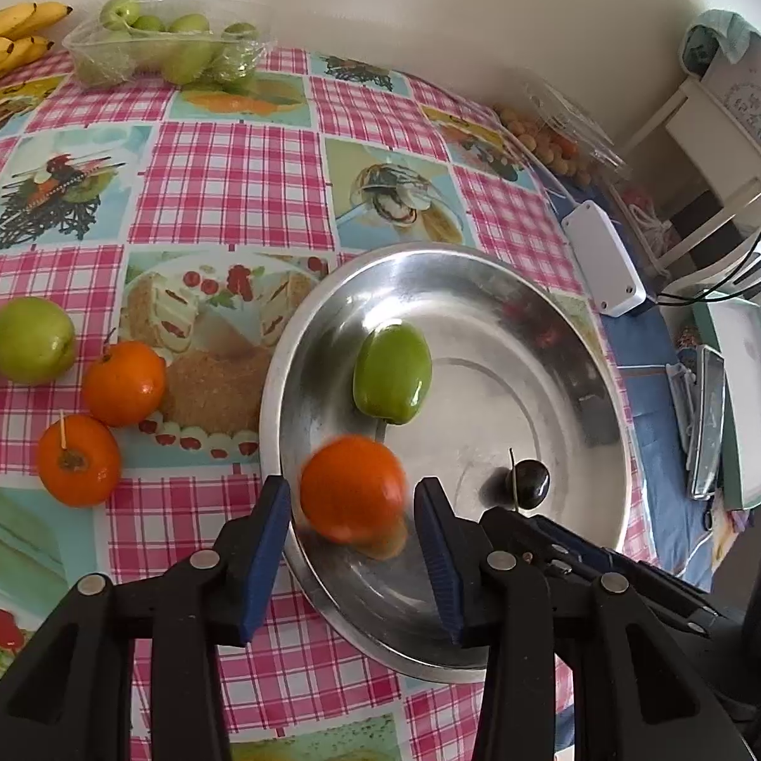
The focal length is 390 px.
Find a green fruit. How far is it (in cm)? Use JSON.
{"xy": [393, 373], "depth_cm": 17.1}
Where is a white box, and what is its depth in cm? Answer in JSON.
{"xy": [604, 257], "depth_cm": 30.1}
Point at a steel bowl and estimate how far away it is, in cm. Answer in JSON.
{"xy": [531, 293], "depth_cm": 22.9}
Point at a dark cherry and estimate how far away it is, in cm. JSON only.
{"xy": [529, 484], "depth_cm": 18.9}
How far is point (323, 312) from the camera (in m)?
0.172
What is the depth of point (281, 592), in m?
0.150
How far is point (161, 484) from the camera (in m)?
0.150
